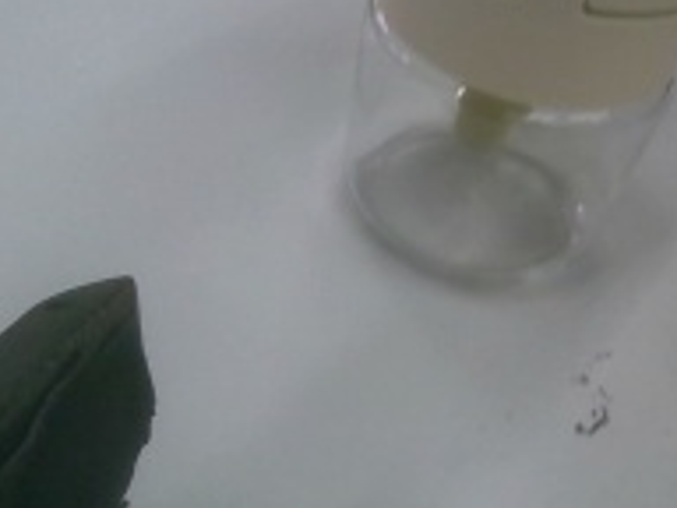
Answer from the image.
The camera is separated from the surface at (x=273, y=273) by 22.4 cm.
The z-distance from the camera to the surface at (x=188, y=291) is 21.6 cm.
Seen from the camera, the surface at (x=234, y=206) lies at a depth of 24.0 cm.
